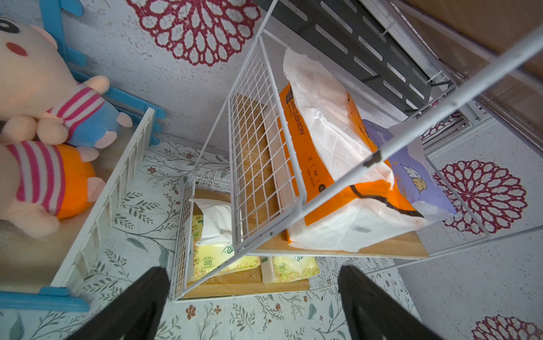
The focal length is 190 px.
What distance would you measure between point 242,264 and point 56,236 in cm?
24.5

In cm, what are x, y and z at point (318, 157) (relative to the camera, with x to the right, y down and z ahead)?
(4.1, -0.7, 13.0)

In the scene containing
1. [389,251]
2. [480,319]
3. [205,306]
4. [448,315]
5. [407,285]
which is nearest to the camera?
[389,251]

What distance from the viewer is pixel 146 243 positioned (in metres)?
0.33

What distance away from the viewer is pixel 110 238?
0.30 metres

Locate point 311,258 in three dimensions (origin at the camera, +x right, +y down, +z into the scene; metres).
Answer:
(0.111, 0.177, 0.399)

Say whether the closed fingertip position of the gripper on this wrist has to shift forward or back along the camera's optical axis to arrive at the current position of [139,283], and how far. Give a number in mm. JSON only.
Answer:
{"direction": "back", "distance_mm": 18}

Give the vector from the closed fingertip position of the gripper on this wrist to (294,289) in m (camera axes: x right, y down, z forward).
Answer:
(0.077, 0.192, 0.309)

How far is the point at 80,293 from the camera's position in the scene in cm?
25.7

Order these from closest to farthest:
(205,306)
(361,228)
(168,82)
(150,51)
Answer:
(361,228), (205,306), (150,51), (168,82)

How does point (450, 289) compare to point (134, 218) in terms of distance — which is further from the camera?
point (450, 289)

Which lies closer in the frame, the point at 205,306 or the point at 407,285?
the point at 205,306

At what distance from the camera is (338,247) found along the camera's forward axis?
16.4 cm

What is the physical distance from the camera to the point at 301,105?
14.2 cm

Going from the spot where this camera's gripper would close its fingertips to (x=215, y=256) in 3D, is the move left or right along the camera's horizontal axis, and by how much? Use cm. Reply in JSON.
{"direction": "left", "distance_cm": 6.9}

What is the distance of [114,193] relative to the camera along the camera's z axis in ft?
0.91

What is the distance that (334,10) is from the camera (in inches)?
10.55

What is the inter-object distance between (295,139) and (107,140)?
273 mm

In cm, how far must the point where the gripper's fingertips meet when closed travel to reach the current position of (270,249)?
5.7

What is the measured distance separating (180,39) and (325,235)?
0.38m

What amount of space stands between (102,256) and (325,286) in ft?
1.50

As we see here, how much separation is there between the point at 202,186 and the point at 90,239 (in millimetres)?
225

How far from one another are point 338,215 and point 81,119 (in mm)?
334

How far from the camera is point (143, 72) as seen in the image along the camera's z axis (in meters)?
0.38

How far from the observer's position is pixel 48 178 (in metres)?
0.21

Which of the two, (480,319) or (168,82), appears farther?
(480,319)

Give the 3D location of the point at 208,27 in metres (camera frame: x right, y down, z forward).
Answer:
(-0.087, -0.232, 0.335)
